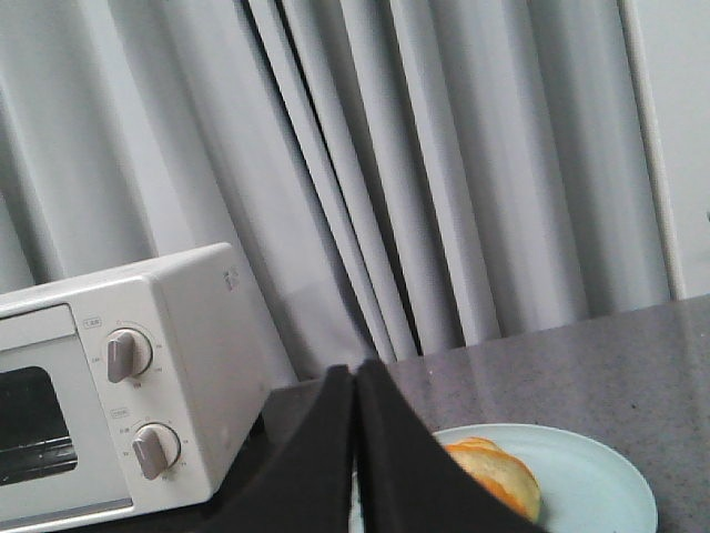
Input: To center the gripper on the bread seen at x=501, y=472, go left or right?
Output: Right.
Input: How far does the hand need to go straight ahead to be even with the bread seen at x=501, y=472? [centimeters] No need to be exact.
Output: 17 cm.
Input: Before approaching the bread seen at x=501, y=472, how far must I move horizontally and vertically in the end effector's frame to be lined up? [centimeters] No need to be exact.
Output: 9 cm right; 17 cm down.
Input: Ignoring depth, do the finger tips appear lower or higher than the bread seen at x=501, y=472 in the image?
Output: Higher.
